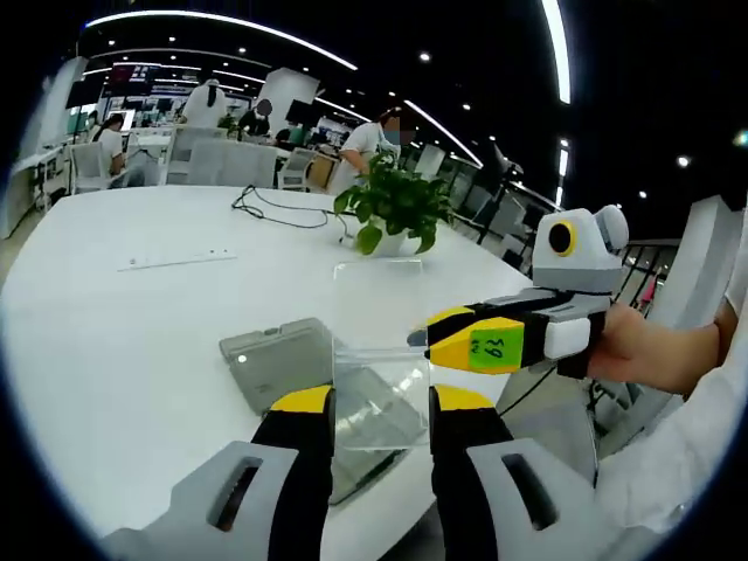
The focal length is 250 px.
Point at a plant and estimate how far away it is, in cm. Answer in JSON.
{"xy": [399, 201], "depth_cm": 63.2}
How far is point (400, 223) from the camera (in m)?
0.67
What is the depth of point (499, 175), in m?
1.81
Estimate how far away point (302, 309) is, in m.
0.43
